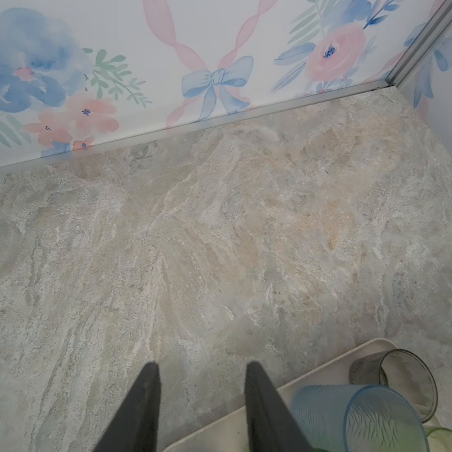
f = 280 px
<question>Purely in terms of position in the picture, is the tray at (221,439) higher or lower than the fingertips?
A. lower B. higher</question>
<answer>A.</answer>
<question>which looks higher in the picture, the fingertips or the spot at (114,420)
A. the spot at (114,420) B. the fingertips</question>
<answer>B.</answer>
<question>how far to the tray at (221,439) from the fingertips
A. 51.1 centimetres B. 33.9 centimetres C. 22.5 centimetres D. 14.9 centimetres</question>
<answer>B.</answer>
